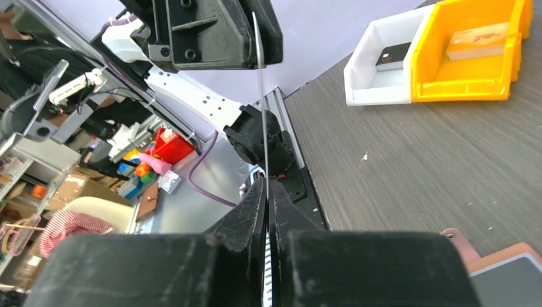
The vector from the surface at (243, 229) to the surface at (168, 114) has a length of 0.777 m.
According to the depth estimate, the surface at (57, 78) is 0.643 m from the camera.
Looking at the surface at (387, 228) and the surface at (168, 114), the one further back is the surface at (168, 114).
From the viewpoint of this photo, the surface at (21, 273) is 2.653 m away.
